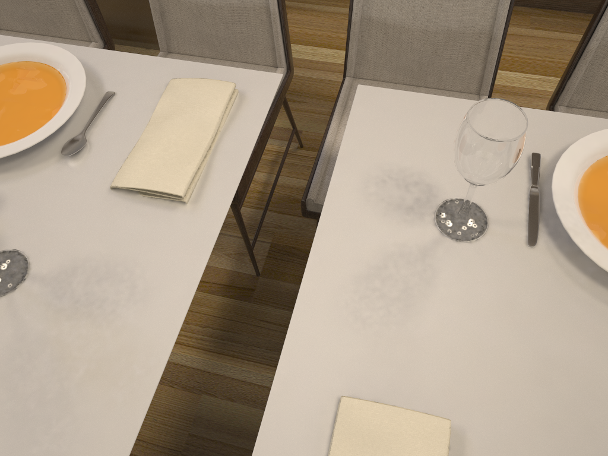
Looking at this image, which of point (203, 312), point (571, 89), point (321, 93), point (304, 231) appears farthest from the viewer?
point (321, 93)

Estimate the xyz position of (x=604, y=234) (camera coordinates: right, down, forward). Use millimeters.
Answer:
(449, 42, 787)

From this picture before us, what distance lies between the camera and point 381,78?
145 cm

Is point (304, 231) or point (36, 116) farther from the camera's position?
point (304, 231)

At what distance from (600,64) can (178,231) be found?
3.51 feet

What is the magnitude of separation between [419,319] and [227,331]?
0.92 m

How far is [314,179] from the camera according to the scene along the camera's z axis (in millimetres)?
1240

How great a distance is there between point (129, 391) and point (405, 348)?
381 millimetres

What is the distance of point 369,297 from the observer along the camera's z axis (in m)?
0.77

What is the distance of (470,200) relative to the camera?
0.78m

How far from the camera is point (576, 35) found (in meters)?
2.20

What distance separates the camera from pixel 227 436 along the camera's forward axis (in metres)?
1.39

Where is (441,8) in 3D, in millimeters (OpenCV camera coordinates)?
(325, -466, 1243)

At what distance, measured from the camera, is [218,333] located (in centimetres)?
155

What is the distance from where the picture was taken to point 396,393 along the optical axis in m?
0.69

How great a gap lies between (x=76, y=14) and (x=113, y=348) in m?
1.19

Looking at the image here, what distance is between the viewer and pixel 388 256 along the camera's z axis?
0.81 metres

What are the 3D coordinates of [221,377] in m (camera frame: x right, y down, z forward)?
(-0.23, 0.48, 1.47)

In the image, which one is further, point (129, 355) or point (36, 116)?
point (36, 116)

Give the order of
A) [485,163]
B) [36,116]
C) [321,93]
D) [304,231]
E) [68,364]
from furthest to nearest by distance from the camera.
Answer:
[321,93], [304,231], [36,116], [68,364], [485,163]

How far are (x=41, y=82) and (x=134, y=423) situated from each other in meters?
0.71

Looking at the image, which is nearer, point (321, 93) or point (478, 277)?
point (478, 277)

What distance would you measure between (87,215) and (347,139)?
0.46m
